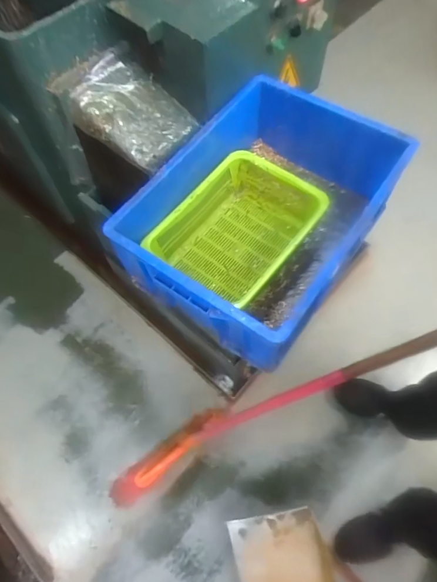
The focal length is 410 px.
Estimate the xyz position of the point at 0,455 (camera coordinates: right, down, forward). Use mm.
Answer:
(-583, 441, 1096)

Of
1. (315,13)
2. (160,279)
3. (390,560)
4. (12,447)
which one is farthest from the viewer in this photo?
(12,447)

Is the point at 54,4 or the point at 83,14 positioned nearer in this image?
the point at 83,14

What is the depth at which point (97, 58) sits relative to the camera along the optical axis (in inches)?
31.28

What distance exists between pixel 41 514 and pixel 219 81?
1131mm

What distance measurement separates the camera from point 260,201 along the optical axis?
854 mm

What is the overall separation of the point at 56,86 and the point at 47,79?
17mm

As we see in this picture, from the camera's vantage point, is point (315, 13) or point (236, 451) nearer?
point (315, 13)

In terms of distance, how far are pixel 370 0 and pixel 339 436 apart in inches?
81.77

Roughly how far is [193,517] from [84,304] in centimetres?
70.4

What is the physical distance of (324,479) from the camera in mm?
1135

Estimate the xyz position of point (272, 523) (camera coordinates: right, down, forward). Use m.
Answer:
(0.129, 0.551, 0.972)

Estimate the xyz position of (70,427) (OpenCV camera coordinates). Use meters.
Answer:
(-0.421, 0.389, 1.167)

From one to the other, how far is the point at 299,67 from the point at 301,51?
6.1 cm

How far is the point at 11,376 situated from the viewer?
116.5 cm

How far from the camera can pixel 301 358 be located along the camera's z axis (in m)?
1.22

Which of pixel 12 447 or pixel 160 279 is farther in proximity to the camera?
pixel 12 447

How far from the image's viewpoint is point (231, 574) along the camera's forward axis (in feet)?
3.39

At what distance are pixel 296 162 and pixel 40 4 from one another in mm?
676

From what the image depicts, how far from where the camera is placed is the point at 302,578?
93.6cm

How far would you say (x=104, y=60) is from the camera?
0.77m

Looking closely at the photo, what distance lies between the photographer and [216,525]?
1.08 meters

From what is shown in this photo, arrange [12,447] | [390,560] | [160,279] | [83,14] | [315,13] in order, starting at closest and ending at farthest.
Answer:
[160,279] < [83,14] < [315,13] < [390,560] < [12,447]
